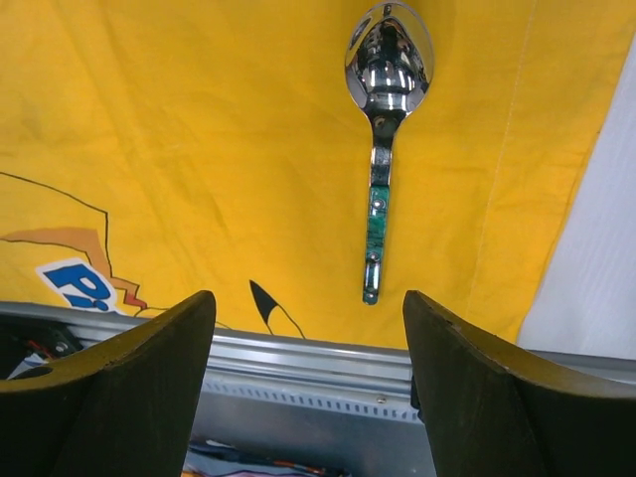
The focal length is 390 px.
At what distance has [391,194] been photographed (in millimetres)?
242

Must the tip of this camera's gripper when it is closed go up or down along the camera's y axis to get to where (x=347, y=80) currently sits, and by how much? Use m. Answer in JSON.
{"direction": "up", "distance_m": 0.100}

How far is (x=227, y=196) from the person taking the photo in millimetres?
272

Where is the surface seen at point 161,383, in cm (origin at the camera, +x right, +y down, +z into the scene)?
(-3.8, 3.5, 9.5)

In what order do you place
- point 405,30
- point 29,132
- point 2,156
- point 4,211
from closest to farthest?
point 405,30 → point 29,132 → point 2,156 → point 4,211

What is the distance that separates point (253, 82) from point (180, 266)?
186mm

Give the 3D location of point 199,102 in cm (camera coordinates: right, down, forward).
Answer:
(-7.0, -8.2, 22.8)

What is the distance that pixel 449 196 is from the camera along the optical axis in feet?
0.77

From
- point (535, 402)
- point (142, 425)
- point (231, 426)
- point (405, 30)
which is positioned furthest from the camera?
point (231, 426)

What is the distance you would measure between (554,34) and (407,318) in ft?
0.46

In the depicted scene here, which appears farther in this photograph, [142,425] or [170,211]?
[170,211]

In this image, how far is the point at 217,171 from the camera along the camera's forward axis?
0.850 ft

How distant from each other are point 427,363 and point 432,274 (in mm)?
171

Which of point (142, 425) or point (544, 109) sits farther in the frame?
point (544, 109)

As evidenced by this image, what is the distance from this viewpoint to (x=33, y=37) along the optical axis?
221 mm

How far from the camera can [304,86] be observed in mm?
208

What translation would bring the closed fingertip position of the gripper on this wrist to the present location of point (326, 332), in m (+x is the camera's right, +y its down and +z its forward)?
(0.011, 0.063, 0.210)

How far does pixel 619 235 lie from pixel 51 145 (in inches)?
14.93

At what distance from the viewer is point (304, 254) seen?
296 mm

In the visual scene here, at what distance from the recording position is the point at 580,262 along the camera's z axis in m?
0.25

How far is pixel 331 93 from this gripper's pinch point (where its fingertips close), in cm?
11.6

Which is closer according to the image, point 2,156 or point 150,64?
point 150,64

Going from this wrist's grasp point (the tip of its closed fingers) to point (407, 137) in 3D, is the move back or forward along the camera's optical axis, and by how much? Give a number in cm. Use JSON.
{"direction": "forward", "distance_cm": 6.5}

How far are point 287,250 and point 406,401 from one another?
0.23 meters

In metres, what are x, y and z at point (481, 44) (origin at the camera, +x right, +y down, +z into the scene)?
(0.075, -0.091, 0.177)

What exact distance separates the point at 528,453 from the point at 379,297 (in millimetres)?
246

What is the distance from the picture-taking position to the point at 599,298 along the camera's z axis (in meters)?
0.27
